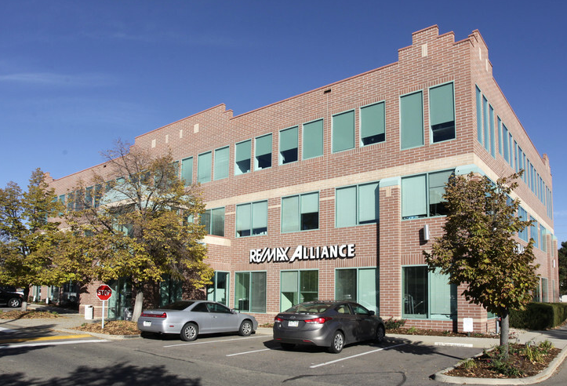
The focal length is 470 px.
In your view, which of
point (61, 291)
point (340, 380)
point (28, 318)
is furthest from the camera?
point (61, 291)

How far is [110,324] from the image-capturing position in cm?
2038

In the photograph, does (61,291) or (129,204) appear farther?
(61,291)

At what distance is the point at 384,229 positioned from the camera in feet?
65.0

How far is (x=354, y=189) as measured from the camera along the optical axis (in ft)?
71.0

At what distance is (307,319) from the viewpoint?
1327cm

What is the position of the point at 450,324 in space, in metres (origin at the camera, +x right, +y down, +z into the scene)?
(6.30, 4.95, 17.65)

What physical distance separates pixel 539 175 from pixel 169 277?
2679cm

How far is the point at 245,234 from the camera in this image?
26161 millimetres

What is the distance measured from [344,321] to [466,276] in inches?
173

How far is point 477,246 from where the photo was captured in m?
10.6

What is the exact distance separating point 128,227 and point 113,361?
398 inches

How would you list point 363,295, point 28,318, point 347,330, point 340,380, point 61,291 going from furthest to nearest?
point 61,291
point 28,318
point 363,295
point 347,330
point 340,380

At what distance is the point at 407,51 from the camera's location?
68.5 feet

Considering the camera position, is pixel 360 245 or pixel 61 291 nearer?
pixel 360 245

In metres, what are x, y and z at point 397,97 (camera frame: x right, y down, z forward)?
(5.02, -4.17, 20.78)

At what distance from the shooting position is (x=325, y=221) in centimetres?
2238

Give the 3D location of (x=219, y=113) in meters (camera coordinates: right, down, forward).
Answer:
(-3.90, -4.83, 29.01)

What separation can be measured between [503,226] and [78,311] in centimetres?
3087

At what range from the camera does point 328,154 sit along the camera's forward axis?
23.0 metres

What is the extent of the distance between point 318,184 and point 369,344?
943 centimetres

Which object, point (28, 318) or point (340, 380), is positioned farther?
point (28, 318)

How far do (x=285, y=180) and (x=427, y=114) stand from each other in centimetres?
808
